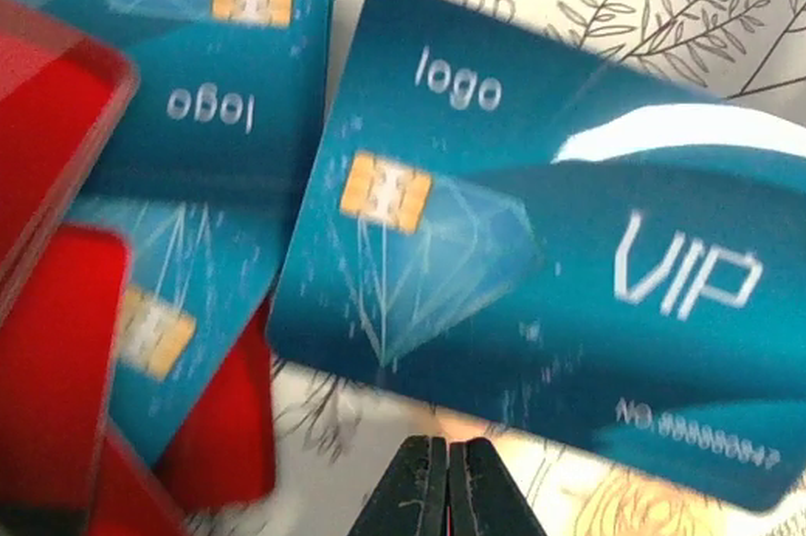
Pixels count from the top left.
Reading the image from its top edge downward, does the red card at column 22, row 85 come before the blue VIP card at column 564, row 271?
Yes
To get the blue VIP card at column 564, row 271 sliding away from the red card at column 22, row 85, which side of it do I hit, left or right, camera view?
Left
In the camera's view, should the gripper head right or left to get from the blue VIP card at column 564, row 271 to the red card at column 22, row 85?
Left
